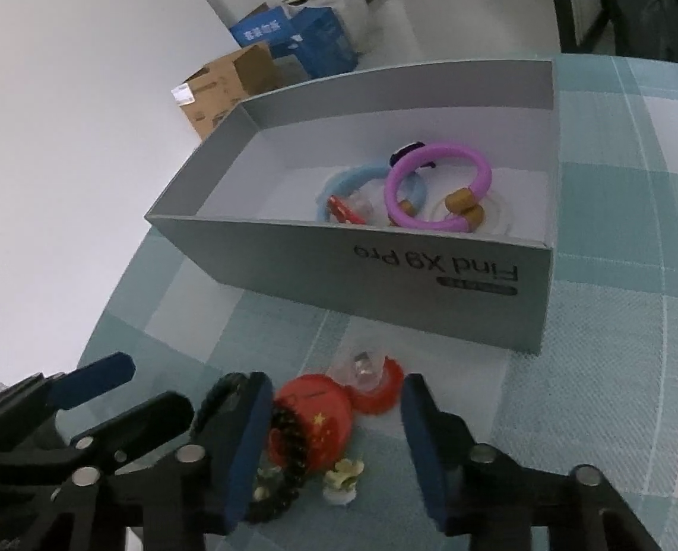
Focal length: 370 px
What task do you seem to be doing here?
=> Sorting small trinkets into a box
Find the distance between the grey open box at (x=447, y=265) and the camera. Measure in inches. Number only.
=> 3.7
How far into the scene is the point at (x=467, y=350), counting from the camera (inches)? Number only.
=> 5.1
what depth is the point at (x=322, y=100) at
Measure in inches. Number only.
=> 7.2
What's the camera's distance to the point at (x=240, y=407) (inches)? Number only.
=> 3.7
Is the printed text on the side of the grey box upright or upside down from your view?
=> Upside down
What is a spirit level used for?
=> It is used to check whether a surface is perfectly horizontal or vertical.
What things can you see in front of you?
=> I can see a grey box holding colourful rings, a black braided band, a round red item with yellow stars and other small trinkets on a checked cloth, with more boxes behind.
